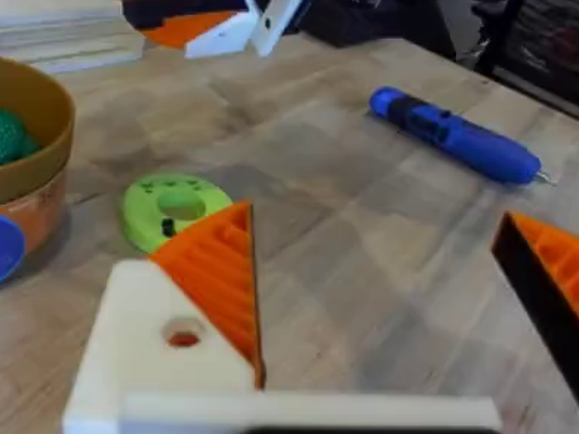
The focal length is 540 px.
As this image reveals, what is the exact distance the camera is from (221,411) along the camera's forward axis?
9.1 centimetres

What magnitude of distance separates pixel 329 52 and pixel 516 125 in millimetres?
293

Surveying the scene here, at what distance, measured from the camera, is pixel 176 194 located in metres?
0.423

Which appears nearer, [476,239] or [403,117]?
[476,239]

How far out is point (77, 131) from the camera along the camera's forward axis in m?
0.483

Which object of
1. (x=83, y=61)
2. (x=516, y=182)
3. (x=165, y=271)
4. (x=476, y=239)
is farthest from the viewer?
(x=516, y=182)

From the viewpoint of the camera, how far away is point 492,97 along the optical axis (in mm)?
872

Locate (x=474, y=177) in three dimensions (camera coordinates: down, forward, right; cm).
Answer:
(-4.6, 63.3, 21.0)

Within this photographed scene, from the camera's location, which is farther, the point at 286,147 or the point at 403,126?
the point at 403,126

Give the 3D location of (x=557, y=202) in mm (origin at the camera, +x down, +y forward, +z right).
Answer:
(-17, 640, 305)

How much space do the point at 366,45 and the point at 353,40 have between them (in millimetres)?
39

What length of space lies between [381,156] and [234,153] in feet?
0.575

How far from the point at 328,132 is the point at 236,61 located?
0.182m

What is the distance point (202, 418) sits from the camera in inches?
3.53

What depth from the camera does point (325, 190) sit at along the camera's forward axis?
52.2 centimetres

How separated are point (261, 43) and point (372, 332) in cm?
22.6

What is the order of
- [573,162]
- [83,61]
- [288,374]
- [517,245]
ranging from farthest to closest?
[573,162]
[83,61]
[288,374]
[517,245]

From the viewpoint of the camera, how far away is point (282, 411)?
9.0cm

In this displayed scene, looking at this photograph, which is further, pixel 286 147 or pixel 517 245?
pixel 286 147

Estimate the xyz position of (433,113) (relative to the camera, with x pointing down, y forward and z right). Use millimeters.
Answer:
(-123, 650, 169)

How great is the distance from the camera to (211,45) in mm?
392

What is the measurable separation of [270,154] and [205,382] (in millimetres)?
456

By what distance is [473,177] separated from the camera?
0.632 m
